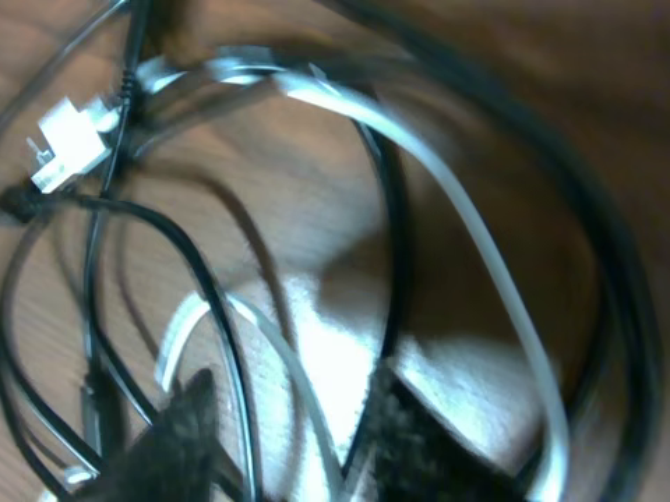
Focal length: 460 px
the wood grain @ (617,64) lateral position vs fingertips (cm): right 5.9
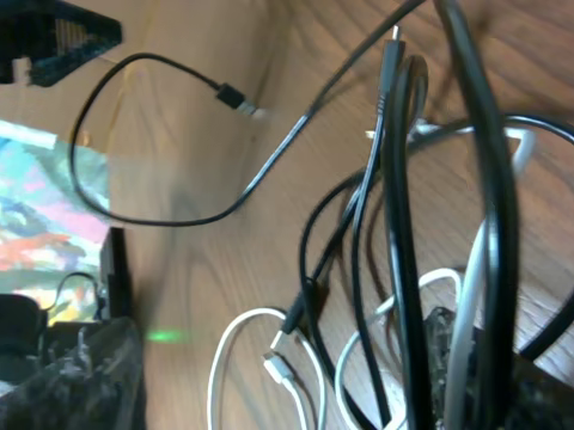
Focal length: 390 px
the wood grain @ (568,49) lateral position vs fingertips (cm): right 10.5
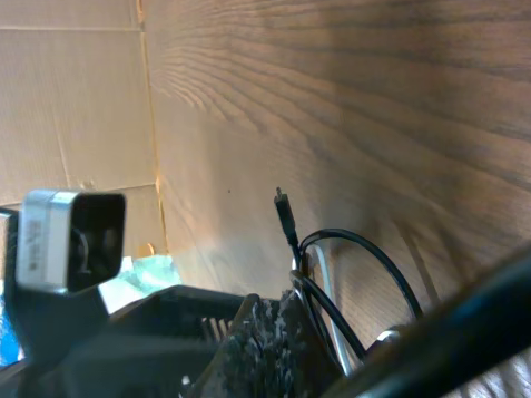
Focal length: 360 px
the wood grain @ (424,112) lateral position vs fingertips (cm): right 6.4
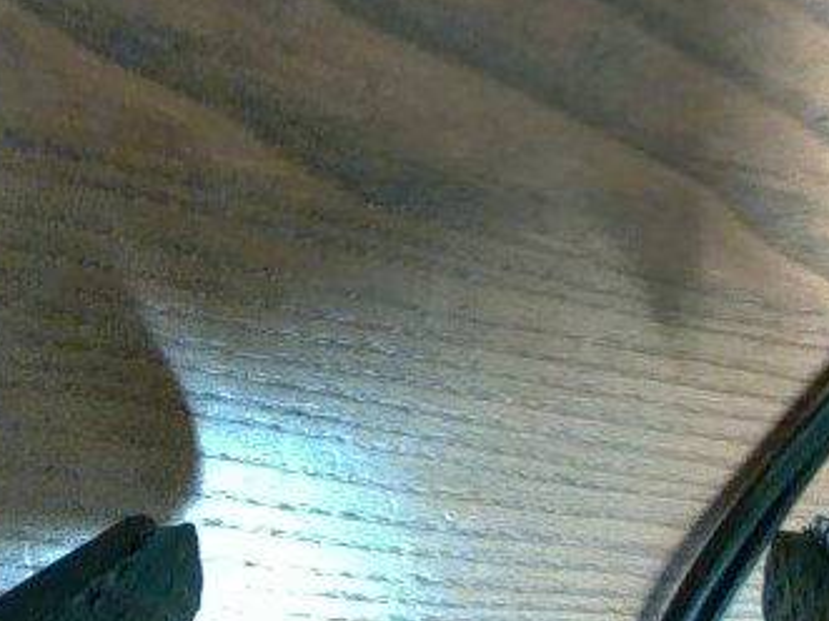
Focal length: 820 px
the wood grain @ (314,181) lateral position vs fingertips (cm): left 2.1
